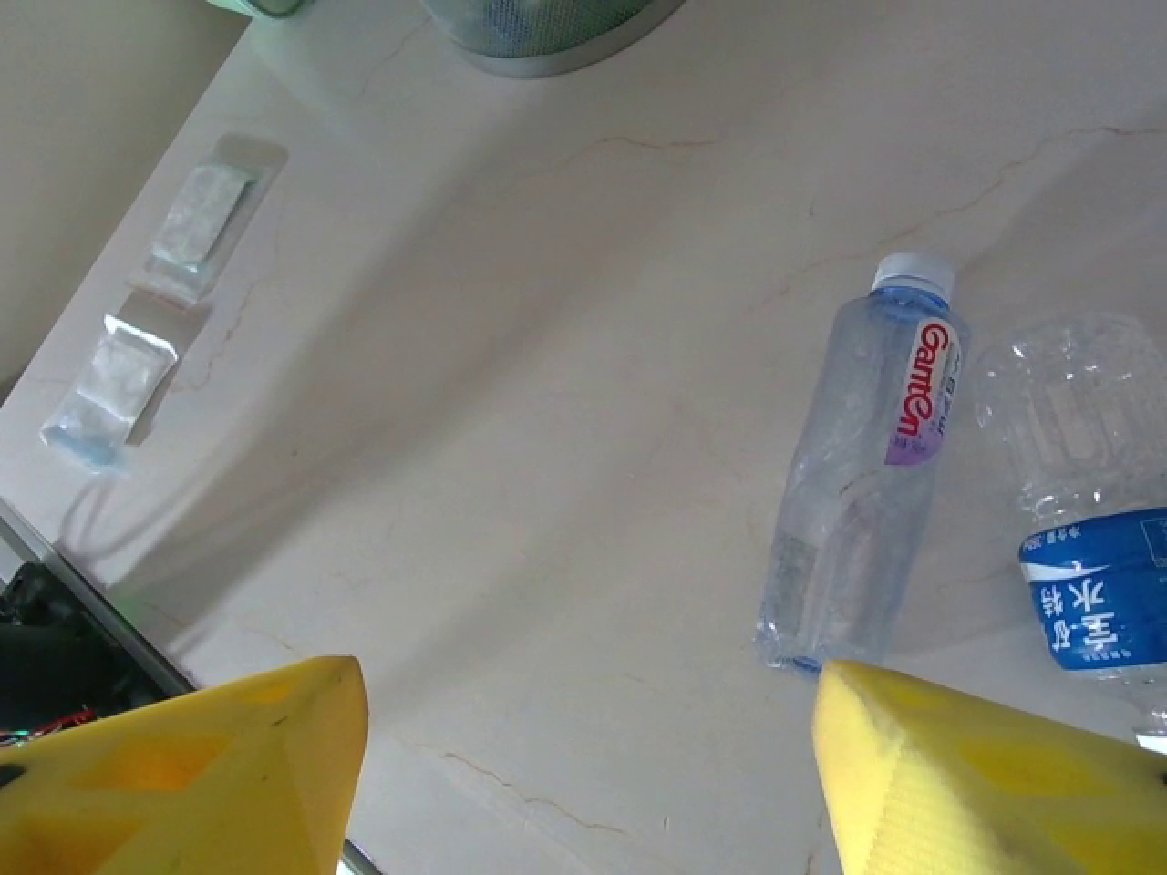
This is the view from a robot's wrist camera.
Which of these is closer to the viewer: the table at x=511, y=401 or the blue-label bottle at x=1085, y=493?
Should be the blue-label bottle.

How far does the Ganten bottle at x=857, y=504 extend at its longest, in m?
About 0.178 m, I think.

Grasp planning: width of the Ganten bottle at x=857, y=504, in m?
Something like 0.054 m.

What is the distance between the table at x=511, y=401 and the Ganten bottle at x=857, y=504, measured point to point, in m?
Roughly 0.199 m in a straight line.

Depth reading at the Ganten bottle at x=857, y=504, in m?
Roughly 0.273 m.

